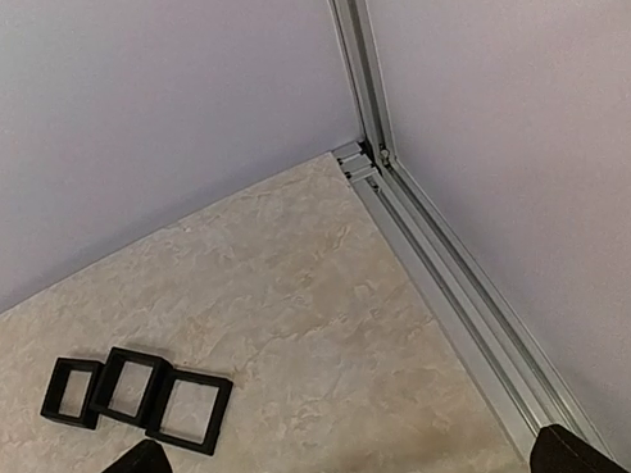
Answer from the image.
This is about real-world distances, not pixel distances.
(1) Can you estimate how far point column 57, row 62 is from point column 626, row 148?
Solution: Approx. 0.467 meters
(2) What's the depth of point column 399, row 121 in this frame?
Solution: Approx. 0.469 meters
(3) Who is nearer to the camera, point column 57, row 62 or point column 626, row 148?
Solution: Point column 626, row 148
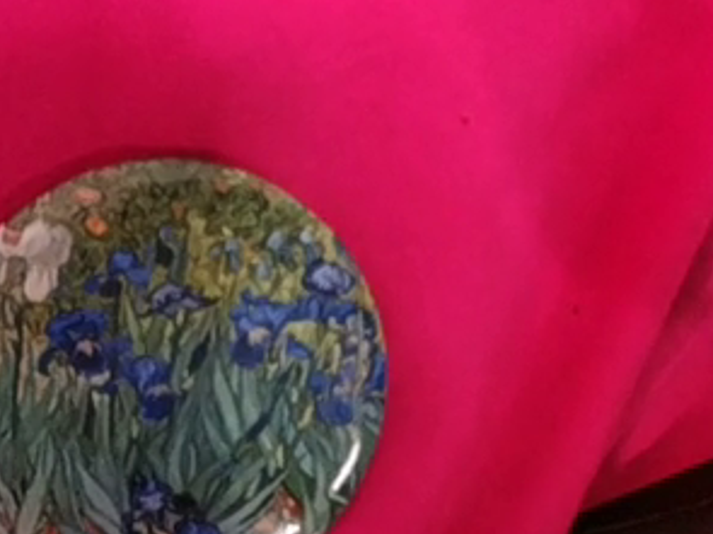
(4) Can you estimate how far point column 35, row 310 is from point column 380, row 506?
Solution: Approx. 0.042 meters
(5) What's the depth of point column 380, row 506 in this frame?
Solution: Approx. 0.088 meters
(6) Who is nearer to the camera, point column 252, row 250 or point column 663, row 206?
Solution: Point column 252, row 250
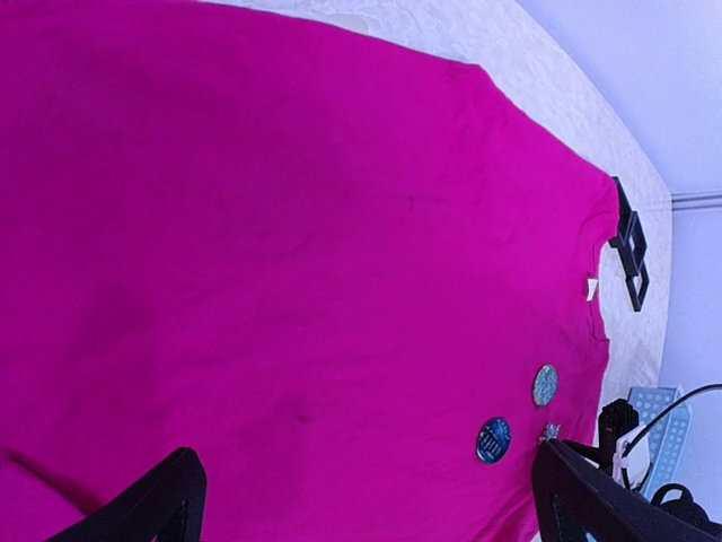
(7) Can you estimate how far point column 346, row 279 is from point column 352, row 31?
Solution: Approx. 0.182 meters
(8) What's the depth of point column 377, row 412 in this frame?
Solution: Approx. 0.259 meters
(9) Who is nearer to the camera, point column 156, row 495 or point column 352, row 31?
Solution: Point column 156, row 495
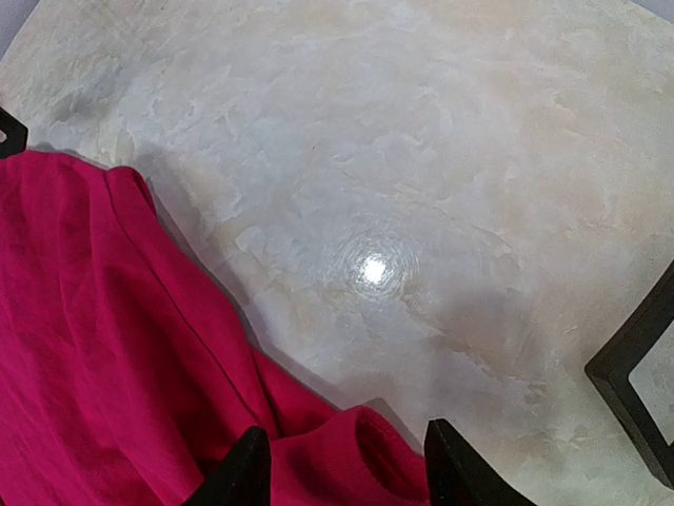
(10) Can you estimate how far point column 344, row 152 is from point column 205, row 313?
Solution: Approx. 0.085 meters
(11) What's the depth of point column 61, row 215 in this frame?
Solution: Approx. 0.166 meters
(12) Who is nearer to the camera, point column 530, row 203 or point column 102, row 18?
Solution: Point column 530, row 203
